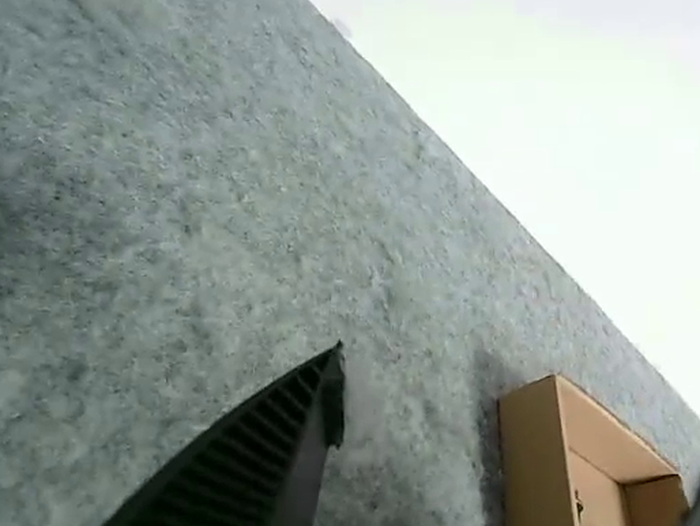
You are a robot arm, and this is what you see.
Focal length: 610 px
<question>Pixel 288,510 is how far from the camera (cm)? Just the number.</question>
<answer>9.6</answer>
<question>Which is the more distant of pixel 343,244 and pixel 192,248?</question>
<answer>pixel 343,244</answer>
<question>Please tell me the depth of the cardboard box at 539,484 as seen from the camera. (in cm) Just the number.</question>
<answer>29.9</answer>
<question>Give the depth of pixel 458,483 relative to the camera. (in cm) Just the number.</question>
<answer>28.8</answer>
